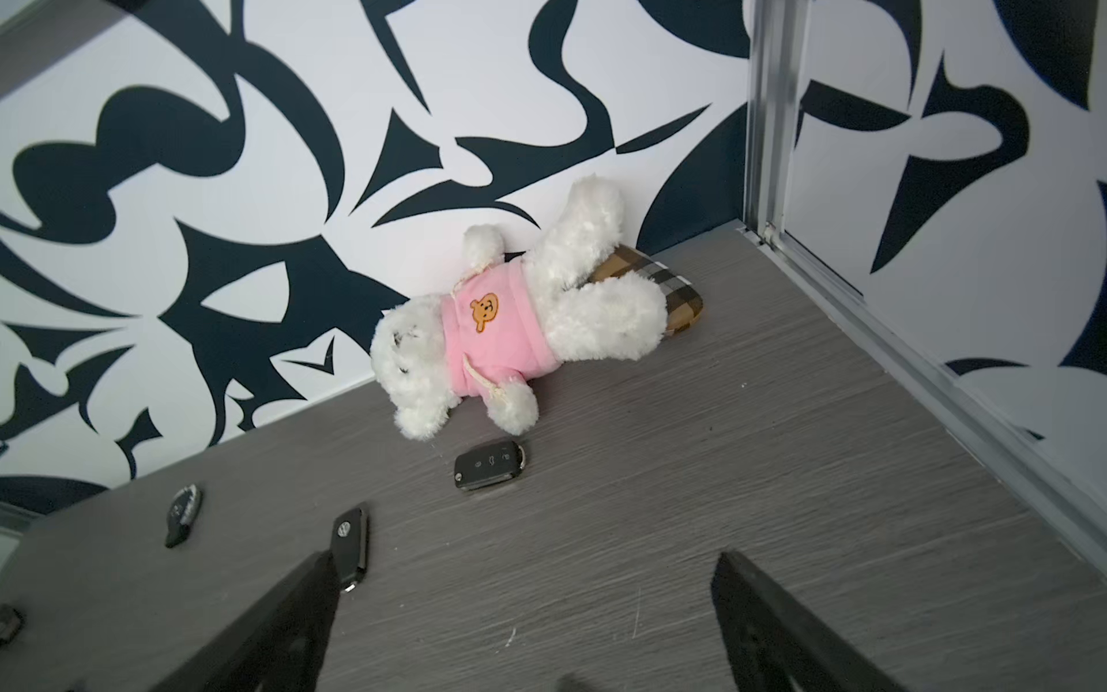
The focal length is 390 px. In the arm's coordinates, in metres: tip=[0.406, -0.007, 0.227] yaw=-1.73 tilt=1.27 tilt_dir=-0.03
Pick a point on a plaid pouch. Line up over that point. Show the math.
Plaid pouch: at (685, 305)
Spot straight below the gripper: (670, 689)
Offset right in the picture ~ 0.082 m
Offset up in the picture ~ 0.273 m
Picture right, in the arm's axes = (cos(yaw), sin(yaw)) = (cos(-1.73), sin(-1.73)) = (-0.159, -0.987)
Picture up, in the arm's axes = (-sin(yaw), cos(yaw)) = (0.987, -0.159)
Move = offset right * picture right + offset up * picture up = 0.082 * (-0.159, -0.987) + 0.273 * (0.987, -0.159) = (0.256, -0.124) m
Target = tip + move = (0.406, -0.007) + (0.256, -0.124) = (0.662, -0.131) m
Length of the move = sqrt(0.256**2 + (-0.124)**2) = 0.284 m
Lined up before moving (within 0.02 m)? 0.284 >= 0.02, so no
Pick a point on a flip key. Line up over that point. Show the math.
Flip key: at (490, 463)
Spot straight below the gripper: (670, 689)
Offset right in the picture ~ -0.130 m
Offset up in the picture ~ 0.157 m
Picture right, in the arm's axes = (cos(yaw), sin(yaw)) = (cos(-1.73), sin(-1.73)) = (-0.159, -0.987)
Picture up, in the arm's axes = (-sin(yaw), cos(yaw)) = (0.987, -0.159)
Move = offset right * picture right + offset up * picture up = -0.130 * (-0.159, -0.987) + 0.157 * (0.987, -0.159) = (0.176, 0.103) m
Target = tip + move = (0.406, -0.007) + (0.176, 0.103) = (0.582, 0.096) m
Length of the move = sqrt(0.176**2 + 0.103**2) = 0.204 m
Lined up before moving (within 0.02 m)? 0.204 >= 0.02, so no
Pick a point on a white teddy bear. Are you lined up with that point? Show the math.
White teddy bear: at (509, 335)
Spot straight below the gripper: (670, 689)
Offset right in the picture ~ -0.088 m
Offset up in the picture ~ 0.246 m
Picture right, in the arm's axes = (cos(yaw), sin(yaw)) = (cos(-1.73), sin(-1.73)) = (-0.159, -0.987)
Picture up, in the arm's axes = (-sin(yaw), cos(yaw)) = (0.987, -0.159)
Move = offset right * picture right + offset up * picture up = -0.088 * (-0.159, -0.987) + 0.246 * (0.987, -0.159) = (0.257, 0.048) m
Target = tip + move = (0.406, -0.007) + (0.257, 0.048) = (0.663, 0.041) m
Length of the move = sqrt(0.257**2 + 0.048**2) = 0.261 m
Lined up (within 0.02 m)? 0.261 >= 0.02, so no
